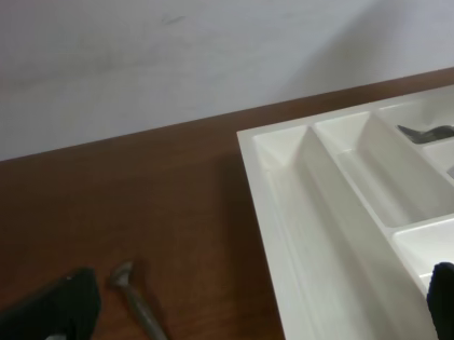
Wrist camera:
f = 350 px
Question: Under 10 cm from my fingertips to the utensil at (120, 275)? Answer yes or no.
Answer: no

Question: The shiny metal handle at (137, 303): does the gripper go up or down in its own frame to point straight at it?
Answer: down

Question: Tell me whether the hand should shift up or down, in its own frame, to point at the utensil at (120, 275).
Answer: down

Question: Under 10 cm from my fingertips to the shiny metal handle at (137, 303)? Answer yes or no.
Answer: no

